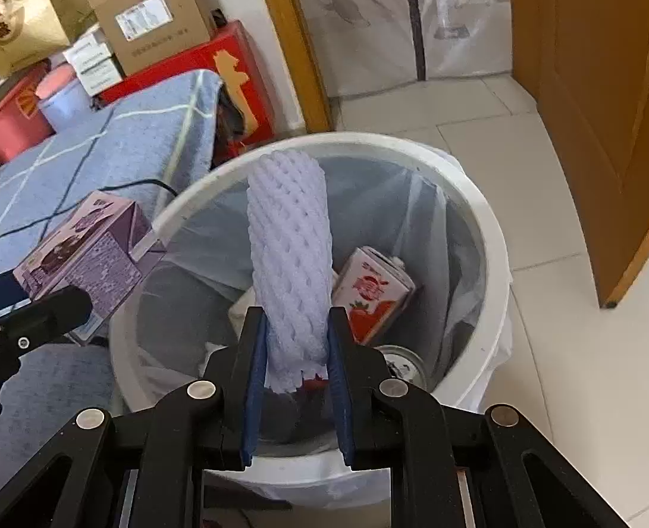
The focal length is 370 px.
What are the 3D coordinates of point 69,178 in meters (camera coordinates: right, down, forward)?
(-0.311, -0.098, 0.361)

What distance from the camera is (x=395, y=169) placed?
0.255 meters

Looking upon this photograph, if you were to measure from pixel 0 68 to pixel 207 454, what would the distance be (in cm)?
114.7

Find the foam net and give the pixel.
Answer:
[292, 257]

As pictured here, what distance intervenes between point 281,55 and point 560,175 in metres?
0.866

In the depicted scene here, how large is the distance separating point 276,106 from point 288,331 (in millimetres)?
1047

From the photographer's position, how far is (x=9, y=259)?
0.294 meters

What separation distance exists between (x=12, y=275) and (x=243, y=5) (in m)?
0.935

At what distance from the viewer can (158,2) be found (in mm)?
607

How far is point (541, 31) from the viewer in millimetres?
802

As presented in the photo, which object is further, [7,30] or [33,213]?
[7,30]

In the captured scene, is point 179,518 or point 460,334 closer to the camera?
point 179,518

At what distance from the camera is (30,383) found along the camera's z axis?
0.183 m

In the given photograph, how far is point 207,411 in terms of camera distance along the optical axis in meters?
0.071

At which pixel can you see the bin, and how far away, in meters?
(486, 209), 0.193 meters

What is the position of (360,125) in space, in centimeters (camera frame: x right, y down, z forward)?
(13.1, -47.2, 119.7)

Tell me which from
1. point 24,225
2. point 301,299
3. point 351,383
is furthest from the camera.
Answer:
point 24,225

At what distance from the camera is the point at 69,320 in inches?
5.08

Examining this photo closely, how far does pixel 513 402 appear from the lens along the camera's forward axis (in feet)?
1.917
